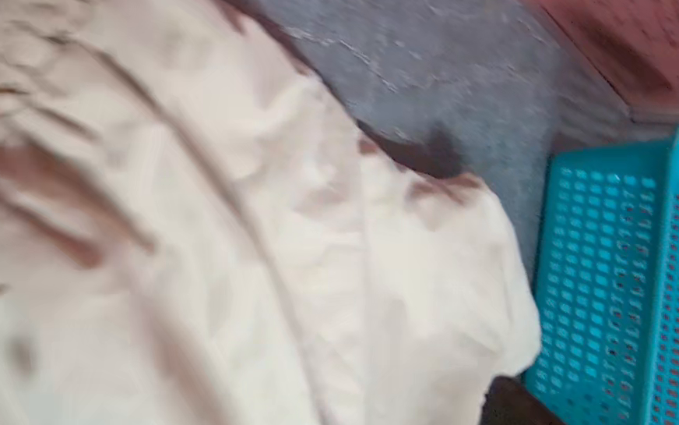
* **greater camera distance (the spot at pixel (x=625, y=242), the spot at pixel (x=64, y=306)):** the spot at pixel (x=625, y=242)
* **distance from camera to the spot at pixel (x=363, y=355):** 33.5 centimetres
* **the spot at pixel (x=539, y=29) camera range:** 53.6 centimetres
